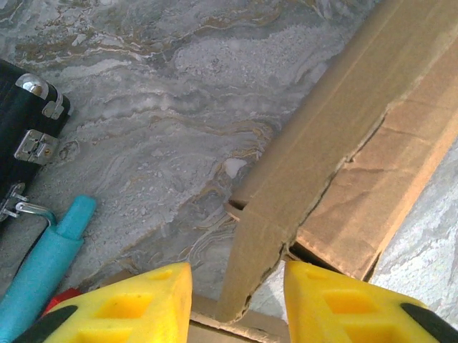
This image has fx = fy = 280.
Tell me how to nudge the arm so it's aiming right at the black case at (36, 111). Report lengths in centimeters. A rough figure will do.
Left 16 centimetres, then up 2 centimetres.
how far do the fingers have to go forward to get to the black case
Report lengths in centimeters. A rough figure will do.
15 centimetres.
